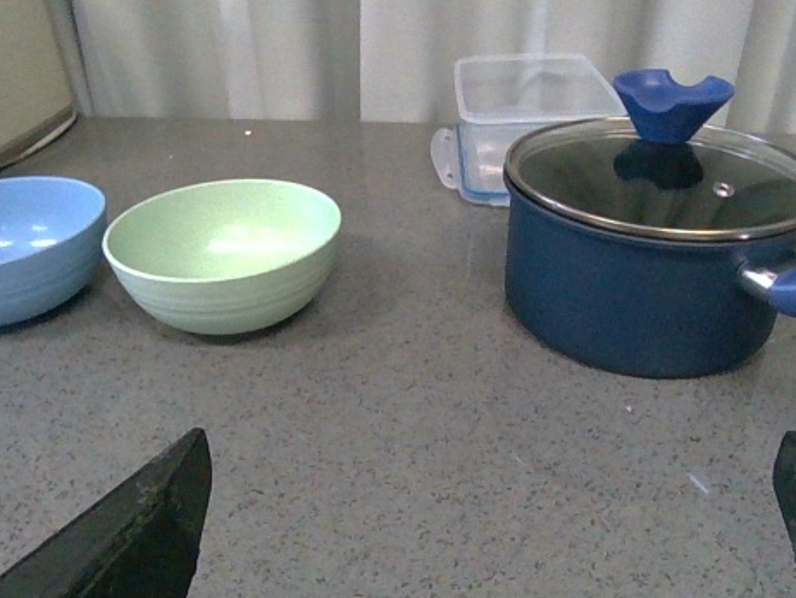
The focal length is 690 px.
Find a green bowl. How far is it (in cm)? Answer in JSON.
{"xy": [224, 255], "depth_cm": 44.3}
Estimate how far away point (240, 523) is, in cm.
27.4
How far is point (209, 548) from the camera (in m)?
0.264
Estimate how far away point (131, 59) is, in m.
0.721
